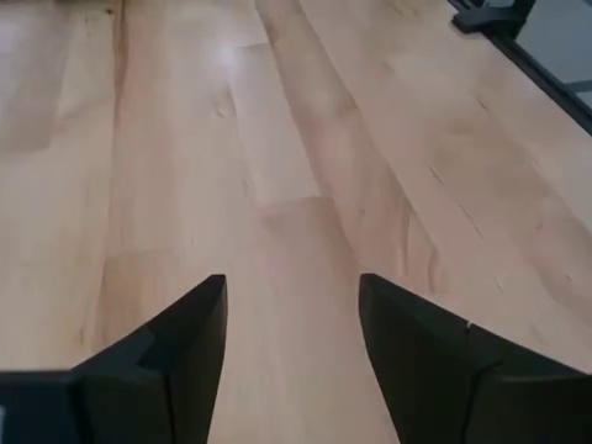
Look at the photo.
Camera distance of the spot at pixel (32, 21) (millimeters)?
Somewhere near 387 mm.
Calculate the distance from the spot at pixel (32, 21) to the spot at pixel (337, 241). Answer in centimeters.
~39.5 cm
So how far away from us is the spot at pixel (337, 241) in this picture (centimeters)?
Depth: 23.8 cm.
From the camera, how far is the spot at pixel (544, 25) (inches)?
About 80.3 in from the camera.
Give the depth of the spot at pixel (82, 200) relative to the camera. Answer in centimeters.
It's about 24.7 cm away.
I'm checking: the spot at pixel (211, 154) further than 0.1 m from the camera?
yep
